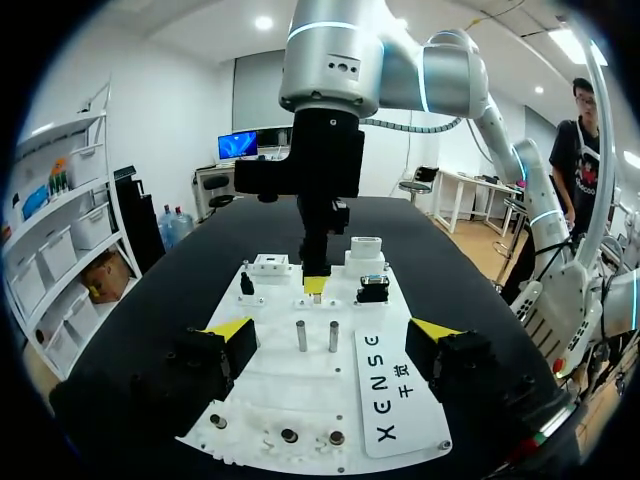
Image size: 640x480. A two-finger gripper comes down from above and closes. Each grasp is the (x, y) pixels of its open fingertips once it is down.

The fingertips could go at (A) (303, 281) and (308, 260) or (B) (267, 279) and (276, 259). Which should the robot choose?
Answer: B

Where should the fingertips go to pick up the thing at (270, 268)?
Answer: [[247, 269], [295, 269]]

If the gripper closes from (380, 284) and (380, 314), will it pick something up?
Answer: Yes

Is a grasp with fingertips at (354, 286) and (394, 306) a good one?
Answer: Yes

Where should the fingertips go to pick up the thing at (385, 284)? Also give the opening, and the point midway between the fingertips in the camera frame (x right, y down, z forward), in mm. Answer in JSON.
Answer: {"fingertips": [[353, 287], [393, 306]], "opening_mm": 62, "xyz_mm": [54, 66, 257]}

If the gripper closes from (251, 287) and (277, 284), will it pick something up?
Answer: No

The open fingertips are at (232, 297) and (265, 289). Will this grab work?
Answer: Yes

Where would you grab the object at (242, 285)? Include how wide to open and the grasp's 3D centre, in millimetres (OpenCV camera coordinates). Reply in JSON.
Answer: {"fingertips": [[235, 294], [262, 292]], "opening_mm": 37, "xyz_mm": [-105, 64, 255]}

